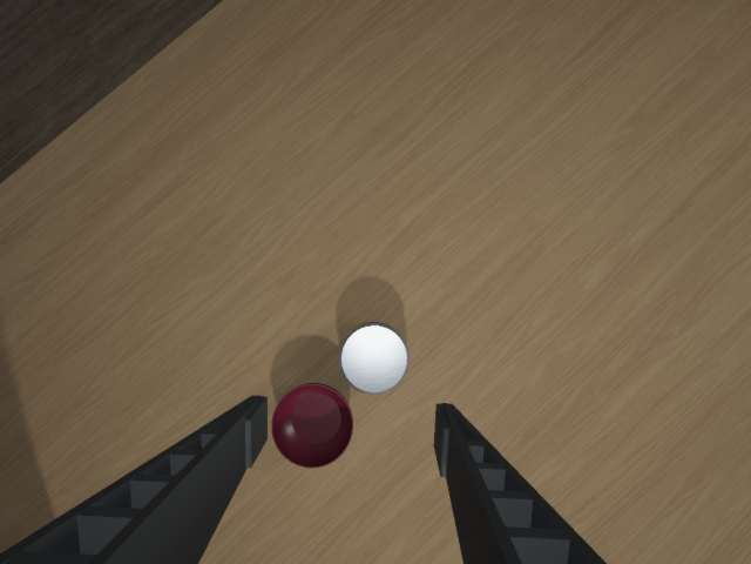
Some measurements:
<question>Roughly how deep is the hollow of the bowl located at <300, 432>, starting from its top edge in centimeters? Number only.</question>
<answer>3.0</answer>
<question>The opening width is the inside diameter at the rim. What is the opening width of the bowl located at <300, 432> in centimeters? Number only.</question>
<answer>9.3</answer>
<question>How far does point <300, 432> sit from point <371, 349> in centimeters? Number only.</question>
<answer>14.1</answer>
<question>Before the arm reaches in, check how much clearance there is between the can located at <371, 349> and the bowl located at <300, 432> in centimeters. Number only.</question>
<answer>1.5</answer>
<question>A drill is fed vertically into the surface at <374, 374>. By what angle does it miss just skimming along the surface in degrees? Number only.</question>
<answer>90</answer>
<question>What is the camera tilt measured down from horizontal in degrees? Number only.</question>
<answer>85</answer>
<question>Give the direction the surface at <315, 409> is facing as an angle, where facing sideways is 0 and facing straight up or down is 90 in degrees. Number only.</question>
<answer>90</answer>
